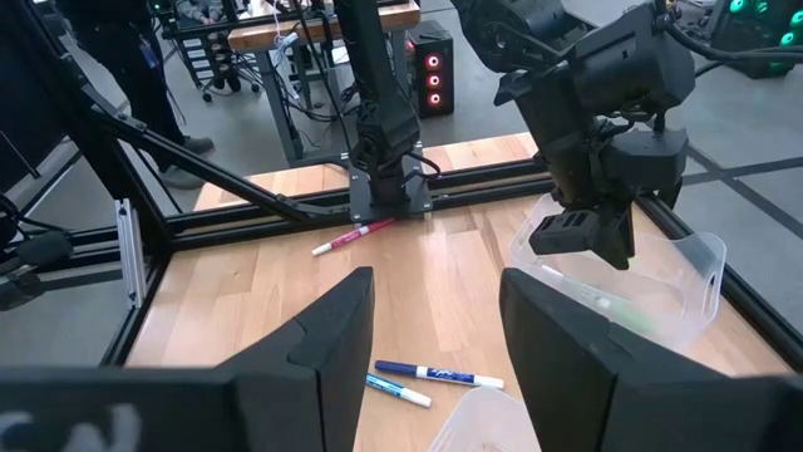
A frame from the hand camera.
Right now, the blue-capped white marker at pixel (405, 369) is 356 millimetres from the gripper tips.
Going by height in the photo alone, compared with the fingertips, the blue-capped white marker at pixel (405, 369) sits lower.
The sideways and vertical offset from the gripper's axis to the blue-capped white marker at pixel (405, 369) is 5 millimetres to the left and 248 millimetres down.
